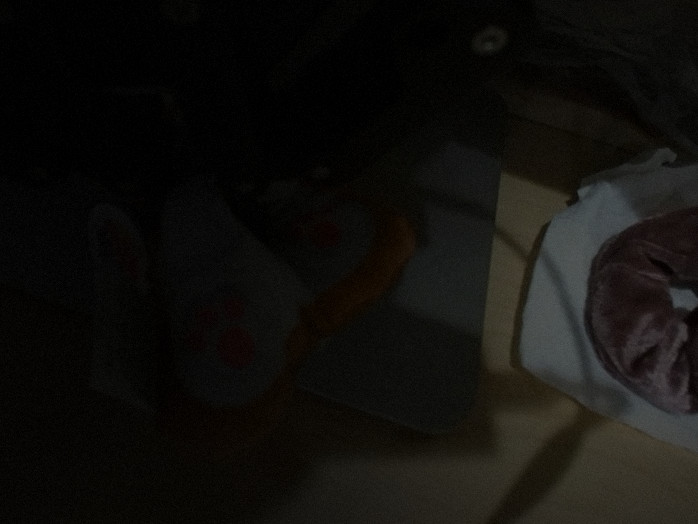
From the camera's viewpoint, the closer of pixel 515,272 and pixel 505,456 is pixel 505,456.
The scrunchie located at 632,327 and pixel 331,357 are 116 mm apart.
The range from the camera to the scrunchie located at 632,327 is 211 mm.
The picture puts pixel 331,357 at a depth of 193 mm.
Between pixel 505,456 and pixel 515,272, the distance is 84 mm.
